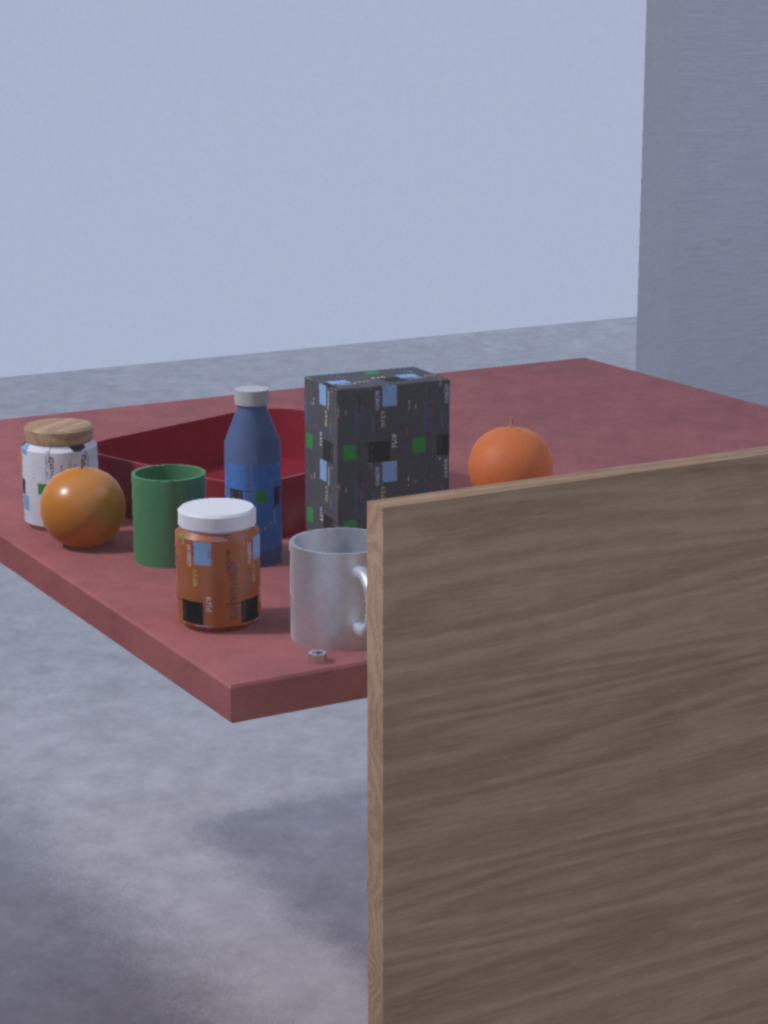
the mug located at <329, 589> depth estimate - 5.3 ft
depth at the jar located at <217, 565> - 5.4 ft
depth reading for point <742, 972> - 5.0 ft
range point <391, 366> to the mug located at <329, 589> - 16.6 ft
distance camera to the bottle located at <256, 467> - 6.0 ft
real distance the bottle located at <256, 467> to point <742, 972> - 2.0 ft
